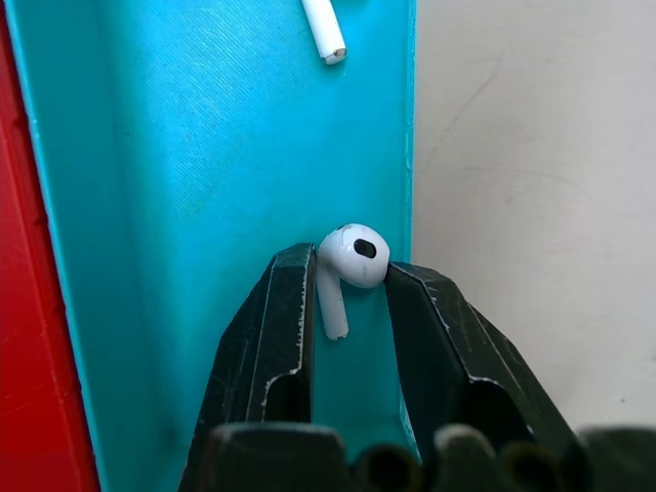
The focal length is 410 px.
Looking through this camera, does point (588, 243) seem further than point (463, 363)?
Yes

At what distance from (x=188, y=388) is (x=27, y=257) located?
0.179 ft

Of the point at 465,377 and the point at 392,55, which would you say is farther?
the point at 392,55

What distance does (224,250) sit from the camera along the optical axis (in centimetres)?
10.3

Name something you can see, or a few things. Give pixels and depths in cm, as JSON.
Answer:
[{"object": "blue tray", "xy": [185, 206], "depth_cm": 10.0}, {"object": "earbud", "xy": [351, 262], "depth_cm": 9.1}]

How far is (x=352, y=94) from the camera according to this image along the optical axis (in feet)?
0.33

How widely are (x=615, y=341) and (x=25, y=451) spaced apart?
0.511ft

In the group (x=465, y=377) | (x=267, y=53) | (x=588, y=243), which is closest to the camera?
(x=465, y=377)

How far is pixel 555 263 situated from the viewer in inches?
4.57

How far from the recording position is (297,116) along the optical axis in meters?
0.10

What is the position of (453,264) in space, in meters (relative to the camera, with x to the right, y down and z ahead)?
(0.036, 0.005, 0.110)

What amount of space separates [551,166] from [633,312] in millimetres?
54

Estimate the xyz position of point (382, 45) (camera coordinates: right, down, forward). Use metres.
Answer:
(0.015, -0.049, 0.098)

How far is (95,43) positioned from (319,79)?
49 mm

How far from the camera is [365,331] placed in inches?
4.40

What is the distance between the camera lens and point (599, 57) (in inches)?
4.19

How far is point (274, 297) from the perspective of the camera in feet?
0.23

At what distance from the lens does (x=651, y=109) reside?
0.364 feet
